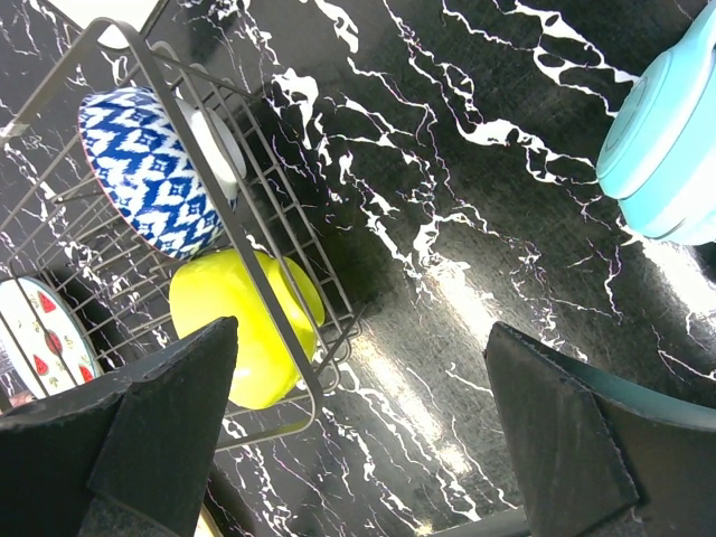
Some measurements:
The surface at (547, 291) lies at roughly 11.0 inches from the camera.
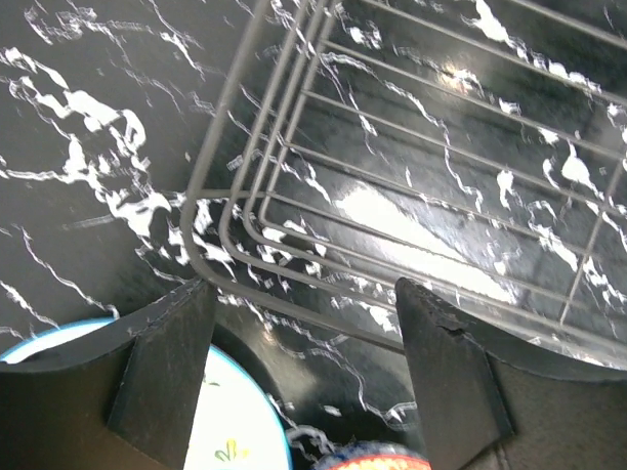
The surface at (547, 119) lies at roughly 10.0 inches from the camera.
